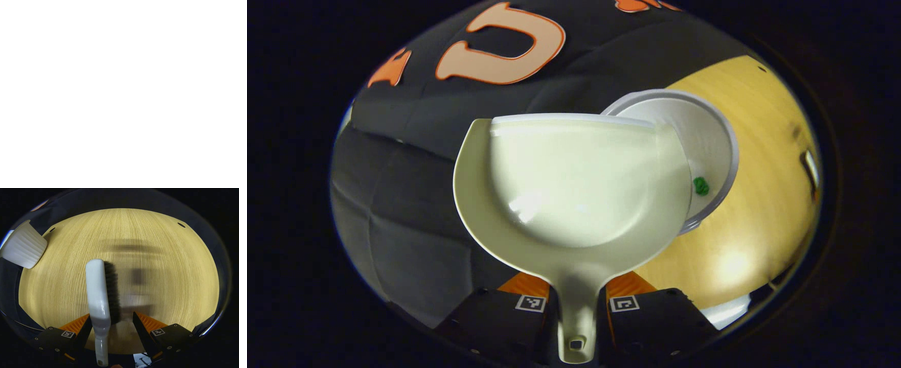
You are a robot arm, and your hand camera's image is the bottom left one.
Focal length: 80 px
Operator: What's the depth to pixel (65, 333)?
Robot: 5.2 centimeters
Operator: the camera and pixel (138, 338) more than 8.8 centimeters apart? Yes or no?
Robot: yes
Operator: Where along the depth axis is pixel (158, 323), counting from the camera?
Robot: 9.2 centimeters
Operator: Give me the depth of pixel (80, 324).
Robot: 8.8 centimeters
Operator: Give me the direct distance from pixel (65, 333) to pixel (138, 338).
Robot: 17.9 centimeters
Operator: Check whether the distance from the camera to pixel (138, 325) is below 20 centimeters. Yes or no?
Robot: yes
